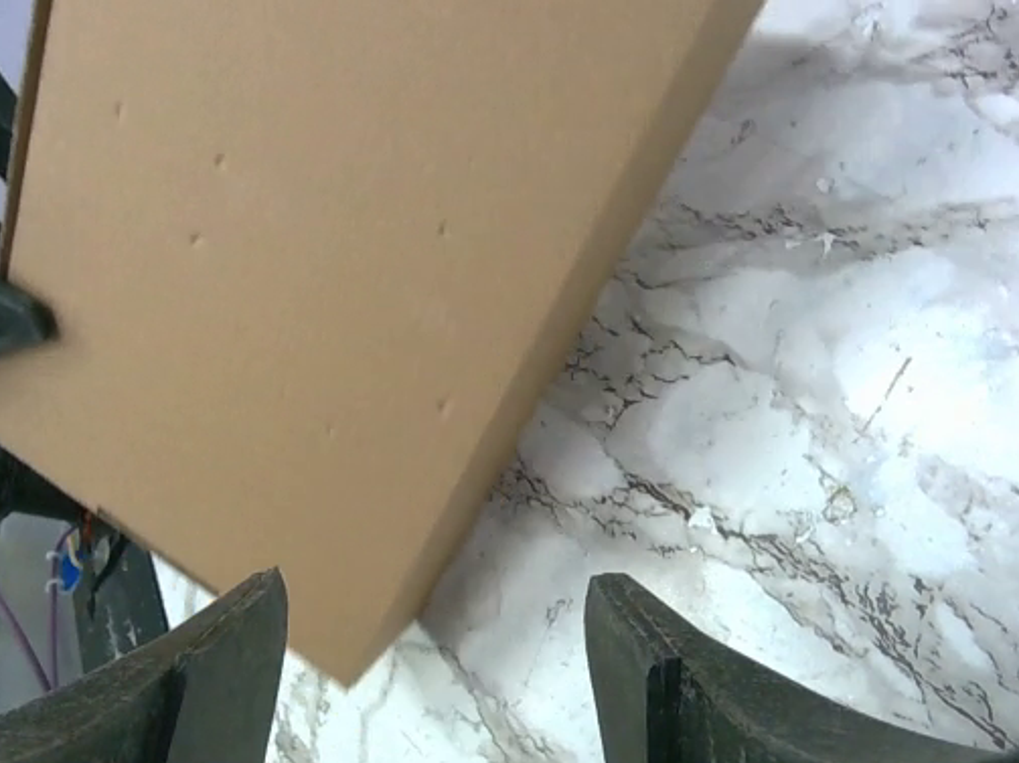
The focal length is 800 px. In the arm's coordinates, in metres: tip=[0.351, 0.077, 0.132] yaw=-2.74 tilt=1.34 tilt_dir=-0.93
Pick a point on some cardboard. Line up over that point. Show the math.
Cardboard: at (321, 233)
Spot straight below the gripper: (752, 652)
Error right in the image: about -0.057 m
Error up in the image: about 0.117 m
Image right, in the arm's axes = (cos(yaw), sin(yaw)) = (cos(-2.74), sin(-2.74)) = (-0.920, -0.391)
Image up, in the arm's axes = (-sin(yaw), cos(yaw)) = (0.391, -0.920)
Move = error right * image right + error up * image up = -0.057 * (-0.920, -0.391) + 0.117 * (0.391, -0.920) = (0.098, -0.085) m
Target = tip + move = (0.351, 0.077) + (0.098, -0.085) = (0.449, -0.008) m
Length of the move = sqrt(0.098^2 + (-0.085)^2) = 0.130 m
Already lined up (within 0.02 m)? 0.130 >= 0.02, so no
